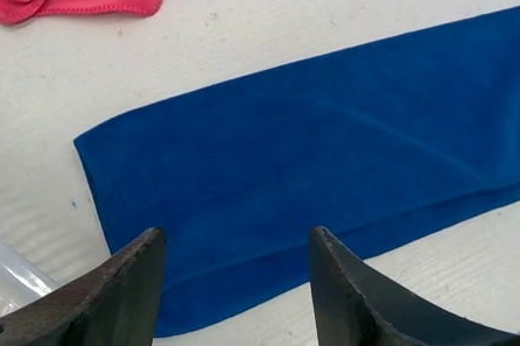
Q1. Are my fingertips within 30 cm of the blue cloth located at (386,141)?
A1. yes

